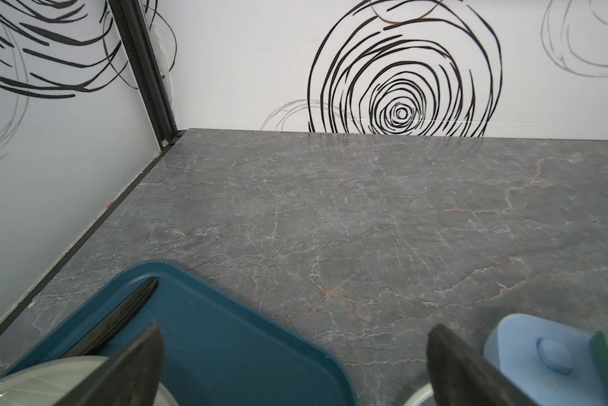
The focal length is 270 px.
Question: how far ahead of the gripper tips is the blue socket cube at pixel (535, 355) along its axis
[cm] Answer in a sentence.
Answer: Along where the gripper points, the separation between its tips and the blue socket cube at pixel (535, 355) is 4.3 cm.

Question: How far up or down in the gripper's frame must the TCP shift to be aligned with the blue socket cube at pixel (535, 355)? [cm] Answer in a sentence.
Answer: The gripper's vertical error to the blue socket cube at pixel (535, 355), expressed in its own frame, is 8.1 cm down.

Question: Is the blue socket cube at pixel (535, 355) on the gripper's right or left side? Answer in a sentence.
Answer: With respect to the fingers, the blue socket cube at pixel (535, 355) is located on the right.

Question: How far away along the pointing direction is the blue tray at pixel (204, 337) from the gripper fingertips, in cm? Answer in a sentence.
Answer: The fingertips would draw level with the blue tray at pixel (204, 337) after a forward move of 7.3 cm.

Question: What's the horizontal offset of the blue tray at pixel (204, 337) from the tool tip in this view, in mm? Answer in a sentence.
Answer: The side offset from the fingertips to the blue tray at pixel (204, 337) works out to 71 mm left.

